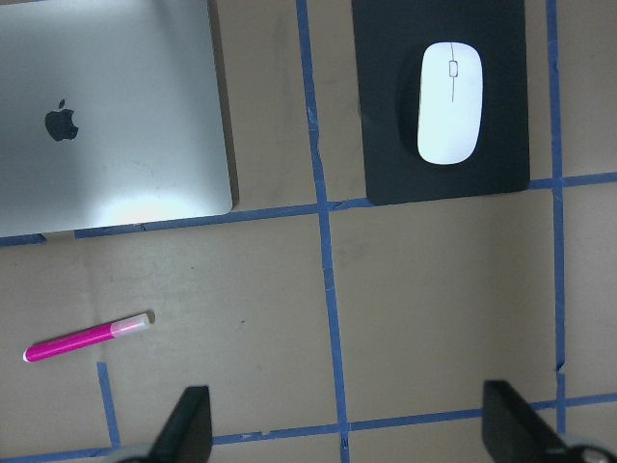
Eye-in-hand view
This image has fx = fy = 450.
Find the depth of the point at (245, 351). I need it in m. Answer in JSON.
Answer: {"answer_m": 0.467}
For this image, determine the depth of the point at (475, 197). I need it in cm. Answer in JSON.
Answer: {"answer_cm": 45.1}
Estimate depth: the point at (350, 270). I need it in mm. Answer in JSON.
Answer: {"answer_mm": 458}
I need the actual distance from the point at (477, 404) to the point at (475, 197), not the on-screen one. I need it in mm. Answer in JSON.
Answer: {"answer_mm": 225}
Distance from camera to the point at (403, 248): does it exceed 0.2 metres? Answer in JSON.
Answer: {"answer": true}
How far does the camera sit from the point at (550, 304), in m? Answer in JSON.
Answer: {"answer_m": 0.468}
